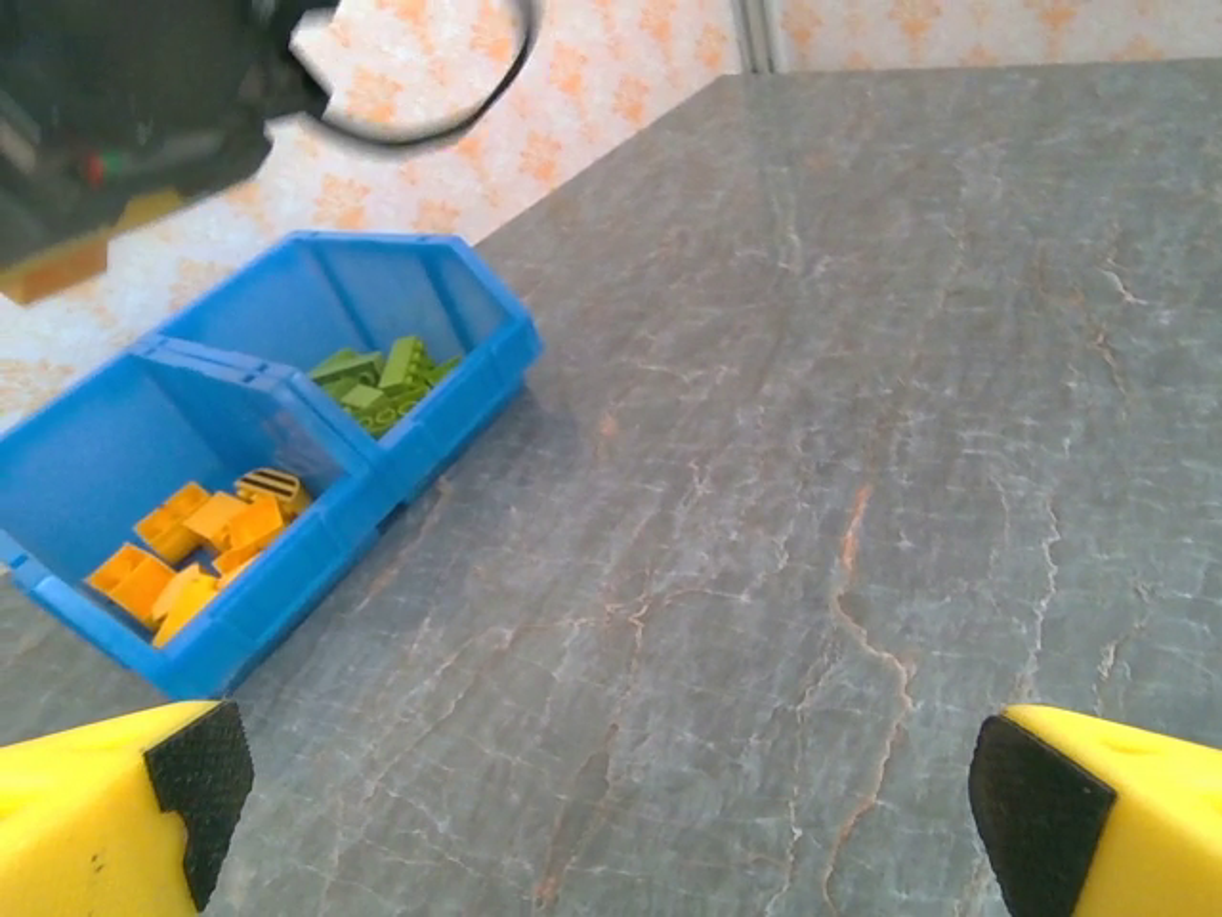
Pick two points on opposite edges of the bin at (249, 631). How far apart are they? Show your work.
True size: about 15.3 cm
Edge pixels: (63, 621), (287, 385)
Size in pixels = sqrt((287 - 63)^2 + (621 - 385)^2) = 325 px
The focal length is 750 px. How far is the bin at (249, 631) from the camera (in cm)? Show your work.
Depth = focal length * true size / size in pixels = 750 * 15.3 / 325 = 35.3 cm
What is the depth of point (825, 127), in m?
0.721
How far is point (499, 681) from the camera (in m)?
0.363
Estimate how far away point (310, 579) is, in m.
0.412
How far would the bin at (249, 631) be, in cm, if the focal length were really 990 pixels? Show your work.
Depth = focal length * true size / size in pixels = 990 * 15.3 / 325 = 46.6 cm
